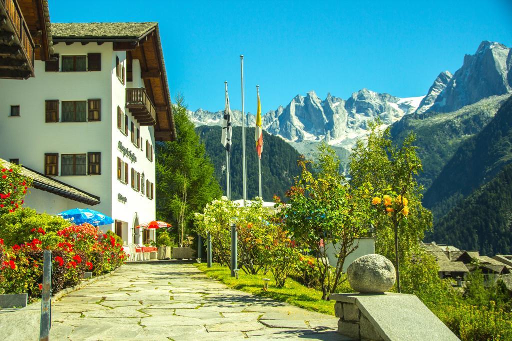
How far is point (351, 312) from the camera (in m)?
6.910
